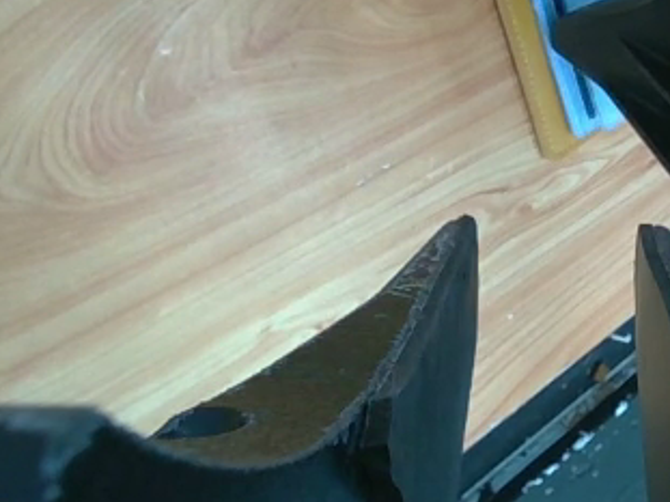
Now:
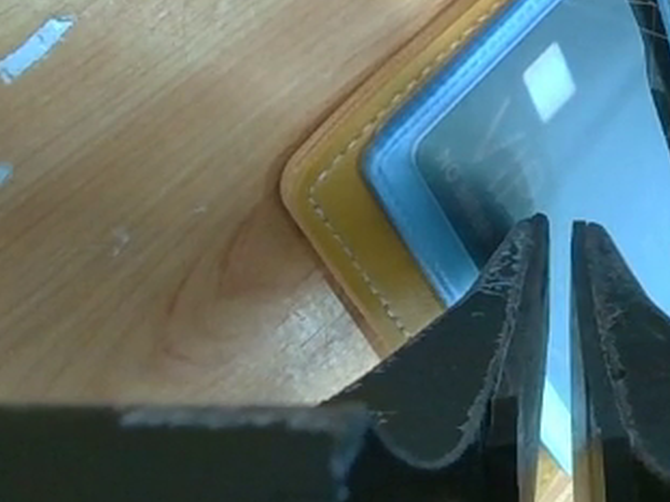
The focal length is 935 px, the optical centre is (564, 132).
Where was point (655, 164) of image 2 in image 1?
hidden
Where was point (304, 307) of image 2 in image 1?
[459, 0]
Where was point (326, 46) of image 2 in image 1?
out of view
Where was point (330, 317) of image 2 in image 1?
[469, 12]
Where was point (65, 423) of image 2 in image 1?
on the gripper
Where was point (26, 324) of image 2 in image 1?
out of view
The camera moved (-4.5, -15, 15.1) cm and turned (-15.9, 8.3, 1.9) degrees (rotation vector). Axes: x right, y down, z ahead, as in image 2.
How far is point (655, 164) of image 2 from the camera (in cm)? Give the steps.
Same point in image 1: hidden, so can't triangulate
Depth by eye ≈ 17.3 cm
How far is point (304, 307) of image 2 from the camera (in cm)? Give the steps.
Same point in image 1: (459, 0)
Lens distortion: small
Without the rotation = (459, 0) rotated by (15.9, -8.3, -1.9) degrees = (293, -285)
Parallax in y = -285 - 307 = -592 px
Pixels from centre = -285 - 132 = -417 px
Depth = (focal length × move down - pixels from centre × move ahead) / parallax = (935 × (-15) - (-417) × 15.1) / (-592) = (-14025 - (-6296.7)) / (-592) = -7728.3 / (-592) = 13.1 cm
